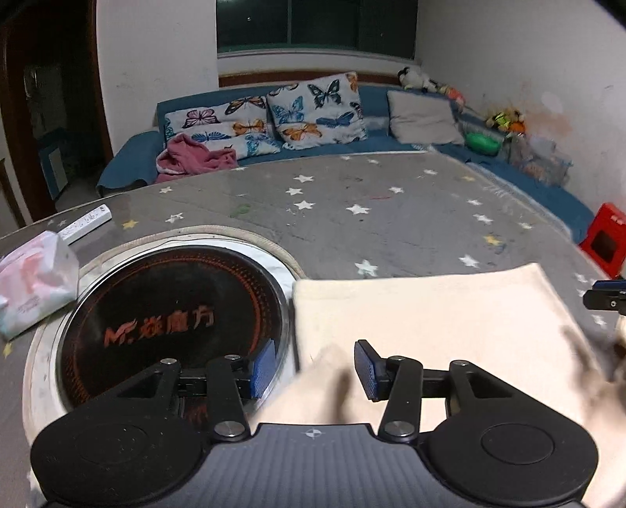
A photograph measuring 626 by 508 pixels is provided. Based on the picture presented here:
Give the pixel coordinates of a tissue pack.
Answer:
(31, 281)

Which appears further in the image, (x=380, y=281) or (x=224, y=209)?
(x=224, y=209)

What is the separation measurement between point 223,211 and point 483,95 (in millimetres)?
2523

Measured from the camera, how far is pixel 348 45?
2.070 meters

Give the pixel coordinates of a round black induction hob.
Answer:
[176, 313]

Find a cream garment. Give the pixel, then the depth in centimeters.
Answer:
(438, 313), 23.4 centimeters

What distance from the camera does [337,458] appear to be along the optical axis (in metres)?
0.053

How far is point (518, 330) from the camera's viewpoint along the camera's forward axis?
0.215 m

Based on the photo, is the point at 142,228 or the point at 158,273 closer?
the point at 158,273

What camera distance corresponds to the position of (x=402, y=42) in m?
2.132

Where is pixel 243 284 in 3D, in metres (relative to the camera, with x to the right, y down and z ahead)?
(-0.067, 0.008, 0.271)

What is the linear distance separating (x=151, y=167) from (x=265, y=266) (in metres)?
1.107

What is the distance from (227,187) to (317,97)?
1.472 metres

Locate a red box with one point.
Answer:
[604, 238]

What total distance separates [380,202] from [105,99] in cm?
189.0

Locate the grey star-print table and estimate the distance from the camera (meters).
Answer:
(352, 219), 0.355 meters

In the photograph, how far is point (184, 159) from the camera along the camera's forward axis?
117.2 centimetres

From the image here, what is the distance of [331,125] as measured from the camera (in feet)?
5.341

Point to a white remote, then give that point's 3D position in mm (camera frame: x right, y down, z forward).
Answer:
(84, 223), at (-341, -79, 327)

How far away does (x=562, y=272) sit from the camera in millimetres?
288

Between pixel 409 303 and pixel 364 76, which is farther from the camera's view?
pixel 364 76

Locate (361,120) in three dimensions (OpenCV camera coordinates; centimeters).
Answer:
(31.3, -103.2, 170.6)

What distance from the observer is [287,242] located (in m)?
0.314
